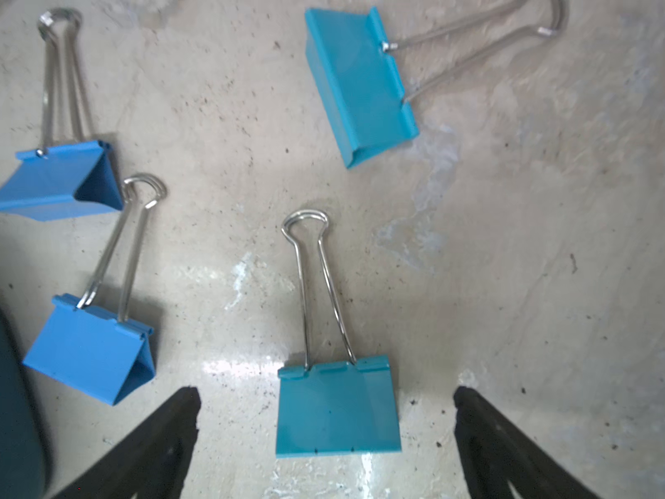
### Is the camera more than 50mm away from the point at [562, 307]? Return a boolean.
True

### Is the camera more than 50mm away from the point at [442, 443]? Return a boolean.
True

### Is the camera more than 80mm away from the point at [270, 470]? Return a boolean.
True

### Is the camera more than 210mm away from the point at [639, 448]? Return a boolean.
False

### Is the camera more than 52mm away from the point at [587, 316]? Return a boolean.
True

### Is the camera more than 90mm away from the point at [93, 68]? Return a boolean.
True

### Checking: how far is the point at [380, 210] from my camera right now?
125mm.

